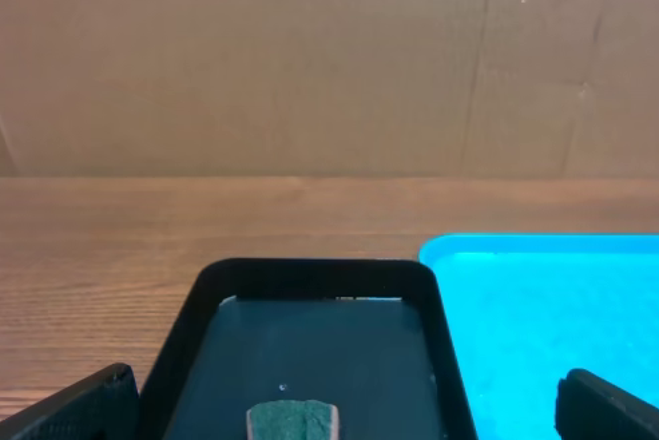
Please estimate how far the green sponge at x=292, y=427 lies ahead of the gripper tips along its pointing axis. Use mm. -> 96
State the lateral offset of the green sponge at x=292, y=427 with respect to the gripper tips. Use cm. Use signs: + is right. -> -3.1
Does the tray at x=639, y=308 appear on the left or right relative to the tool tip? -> right
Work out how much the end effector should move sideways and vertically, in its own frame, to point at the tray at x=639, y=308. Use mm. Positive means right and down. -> 246, 144
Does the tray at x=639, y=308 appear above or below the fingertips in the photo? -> above
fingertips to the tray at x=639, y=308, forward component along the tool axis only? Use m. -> 0.229
